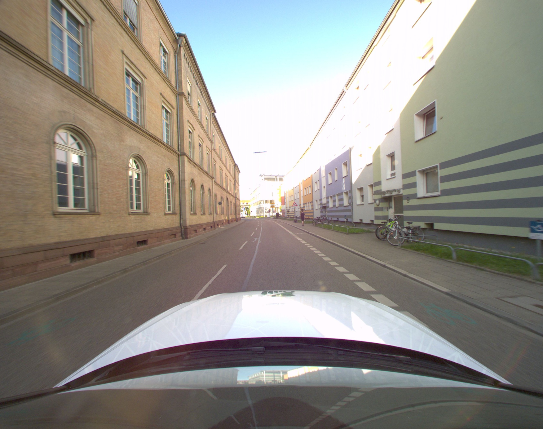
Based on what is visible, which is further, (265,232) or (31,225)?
(265,232)

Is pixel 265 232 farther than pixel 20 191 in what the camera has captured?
Yes

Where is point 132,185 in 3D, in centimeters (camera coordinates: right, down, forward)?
(-678, -131, 962)

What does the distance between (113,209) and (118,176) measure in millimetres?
1414

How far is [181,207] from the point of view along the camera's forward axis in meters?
14.1

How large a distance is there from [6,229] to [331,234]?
13.8 meters

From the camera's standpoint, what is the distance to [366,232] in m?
13.3

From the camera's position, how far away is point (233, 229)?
24.2 metres

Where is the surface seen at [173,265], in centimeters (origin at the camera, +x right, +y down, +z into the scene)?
(-357, 179, 711)

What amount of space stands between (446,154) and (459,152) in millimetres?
559

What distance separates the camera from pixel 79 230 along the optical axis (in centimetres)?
665

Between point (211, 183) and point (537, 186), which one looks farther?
point (211, 183)

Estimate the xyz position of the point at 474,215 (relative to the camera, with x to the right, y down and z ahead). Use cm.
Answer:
(713, 8, 726)

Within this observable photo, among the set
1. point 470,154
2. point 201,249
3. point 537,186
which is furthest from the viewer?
point 201,249

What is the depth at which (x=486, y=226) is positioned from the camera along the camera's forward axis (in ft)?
22.5

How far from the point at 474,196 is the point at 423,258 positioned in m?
3.29

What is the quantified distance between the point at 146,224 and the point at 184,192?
4.44 meters

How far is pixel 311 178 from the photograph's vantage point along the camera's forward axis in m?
33.3

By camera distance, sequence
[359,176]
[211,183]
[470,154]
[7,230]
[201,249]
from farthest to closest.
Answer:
[211,183] > [359,176] > [201,249] > [470,154] > [7,230]

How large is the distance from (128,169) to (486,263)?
12.9 m

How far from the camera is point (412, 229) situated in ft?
29.4

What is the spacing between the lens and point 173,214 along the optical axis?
13099 mm

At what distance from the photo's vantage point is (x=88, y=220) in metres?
6.99
